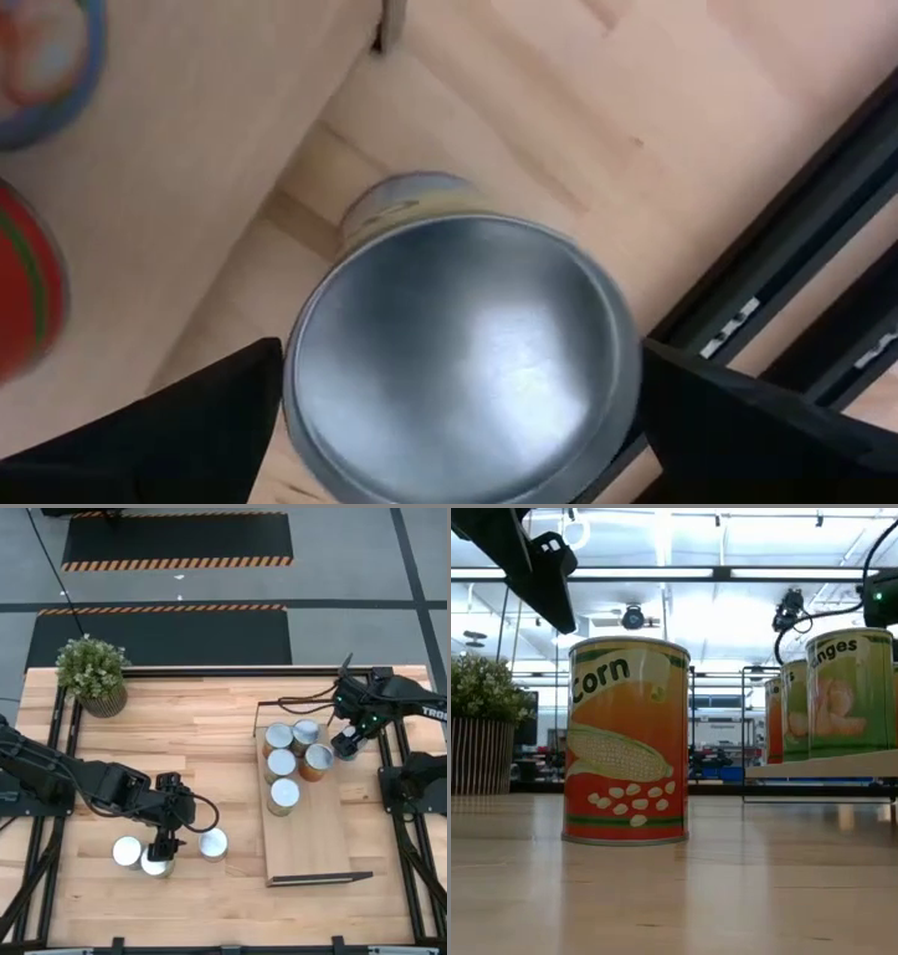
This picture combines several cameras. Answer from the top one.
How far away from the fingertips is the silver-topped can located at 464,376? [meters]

Roughly 0.012 metres.

